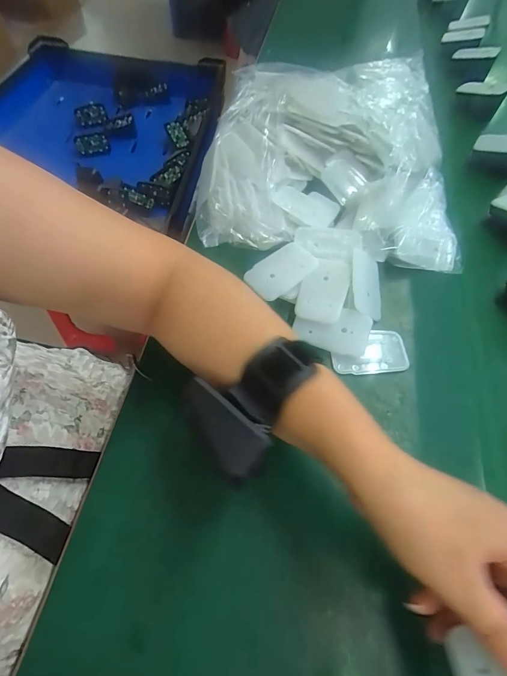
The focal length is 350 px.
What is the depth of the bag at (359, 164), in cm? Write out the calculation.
Opposite edges: (197, 184), (444, 184)
True size: about 29.7 cm
Size in pixels = 444 - 197 = 247 px
Distance = focal length * true size / size in pixels = 350 * 29.7 / 247 = 42.1 cm
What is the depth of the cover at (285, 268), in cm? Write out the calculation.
Opposite edges: (254, 291), (306, 250)
True size: about 6.5 cm
Size in pixels = sqrt((306 - 254)^2 + (291 - 250)^2) = 66 px
Distance = focal length * true size / size in pixels = 350 * 6.5 / 66 = 34.5 cm
